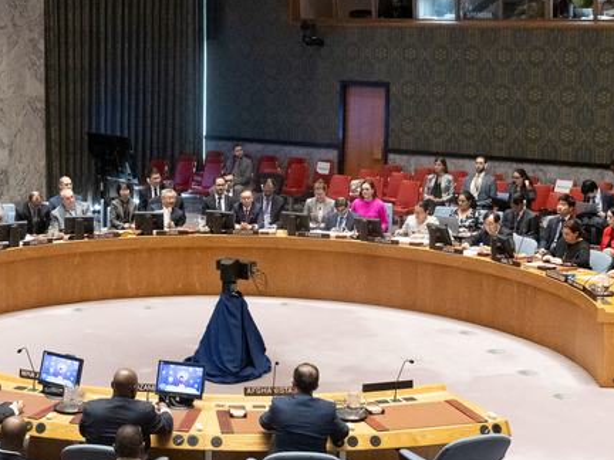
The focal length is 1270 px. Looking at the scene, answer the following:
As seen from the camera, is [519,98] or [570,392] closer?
[570,392]

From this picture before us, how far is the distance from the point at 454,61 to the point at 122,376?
13.1 metres

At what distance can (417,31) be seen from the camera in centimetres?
1959

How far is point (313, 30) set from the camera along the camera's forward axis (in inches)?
804

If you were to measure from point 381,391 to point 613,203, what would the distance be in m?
8.89

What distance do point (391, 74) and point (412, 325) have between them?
763 centimetres

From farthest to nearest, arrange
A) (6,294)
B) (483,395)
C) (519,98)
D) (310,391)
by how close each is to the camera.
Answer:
1. (519,98)
2. (6,294)
3. (483,395)
4. (310,391)

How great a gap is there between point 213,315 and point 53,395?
10.5ft

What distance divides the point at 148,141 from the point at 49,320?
818cm

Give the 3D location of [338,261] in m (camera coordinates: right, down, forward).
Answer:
(0.35, 0.35, 14.01)

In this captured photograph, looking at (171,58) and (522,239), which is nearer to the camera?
(522,239)

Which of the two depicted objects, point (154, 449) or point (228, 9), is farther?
point (228, 9)

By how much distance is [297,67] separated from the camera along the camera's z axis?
2071cm

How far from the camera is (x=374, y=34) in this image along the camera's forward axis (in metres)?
20.0

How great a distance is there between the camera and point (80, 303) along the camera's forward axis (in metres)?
13.8

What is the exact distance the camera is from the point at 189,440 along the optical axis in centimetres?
732

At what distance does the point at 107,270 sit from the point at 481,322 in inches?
161

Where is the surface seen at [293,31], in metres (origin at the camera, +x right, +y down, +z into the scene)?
(-0.23, -3.24, 20.65)

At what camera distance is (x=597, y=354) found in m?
11.0

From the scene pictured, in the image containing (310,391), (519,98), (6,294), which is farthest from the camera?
(519,98)

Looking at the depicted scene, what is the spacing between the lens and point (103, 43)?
19.6m

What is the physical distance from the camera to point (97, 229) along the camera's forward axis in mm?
14707

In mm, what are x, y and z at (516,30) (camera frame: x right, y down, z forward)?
(3061, -2933, 18810)
